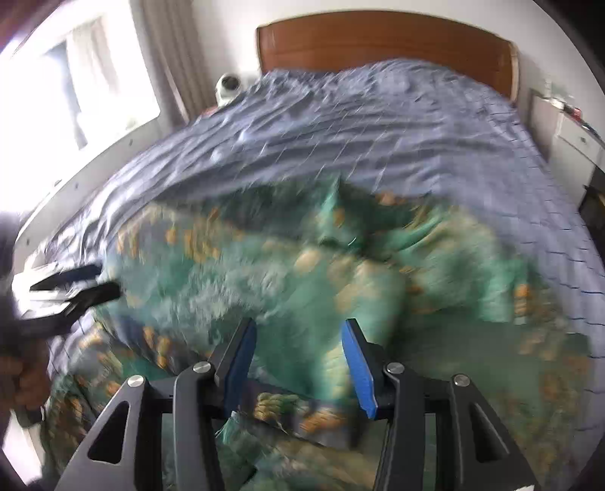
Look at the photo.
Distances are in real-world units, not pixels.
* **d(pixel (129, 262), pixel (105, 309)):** 6.6 centimetres
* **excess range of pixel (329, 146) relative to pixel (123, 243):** 19.7 centimetres
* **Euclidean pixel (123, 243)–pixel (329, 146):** 41.8 centimetres
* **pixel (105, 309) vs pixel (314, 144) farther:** pixel (314, 144)
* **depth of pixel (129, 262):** 23.0 centimetres
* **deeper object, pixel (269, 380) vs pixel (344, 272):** pixel (344, 272)
